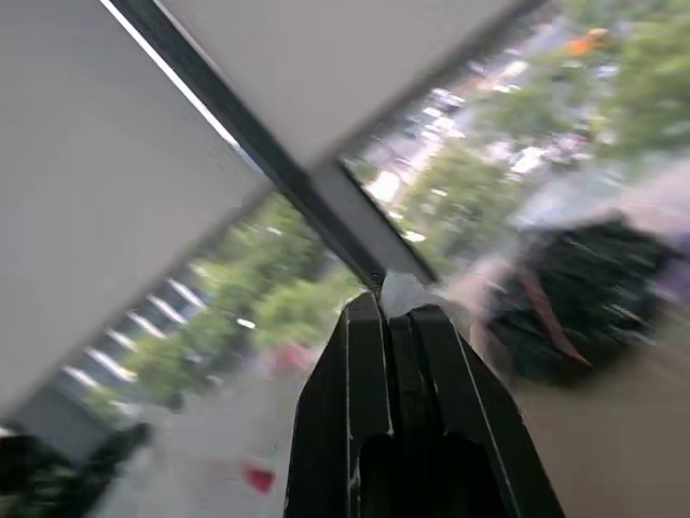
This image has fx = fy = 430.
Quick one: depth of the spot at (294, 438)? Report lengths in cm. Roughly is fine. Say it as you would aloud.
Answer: six centimetres
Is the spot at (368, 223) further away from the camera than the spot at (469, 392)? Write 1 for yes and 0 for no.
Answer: 1
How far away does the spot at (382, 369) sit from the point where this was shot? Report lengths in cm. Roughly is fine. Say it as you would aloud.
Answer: seven centimetres
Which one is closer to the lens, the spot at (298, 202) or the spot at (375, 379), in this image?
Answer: the spot at (375, 379)
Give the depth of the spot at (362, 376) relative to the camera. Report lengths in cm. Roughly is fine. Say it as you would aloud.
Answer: seven centimetres
